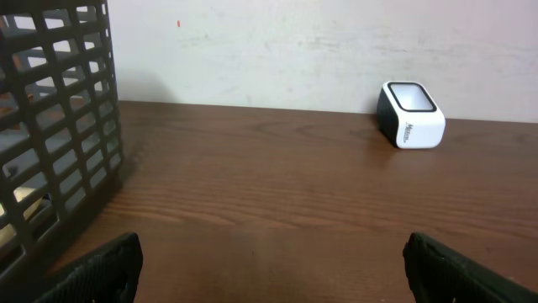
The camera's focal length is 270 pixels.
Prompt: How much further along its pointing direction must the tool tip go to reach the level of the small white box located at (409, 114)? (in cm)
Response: 37.5 cm

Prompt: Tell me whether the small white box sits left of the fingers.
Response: Nope

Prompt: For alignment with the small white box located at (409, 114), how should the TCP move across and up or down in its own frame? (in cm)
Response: Right by 23.6 cm, down by 7.4 cm

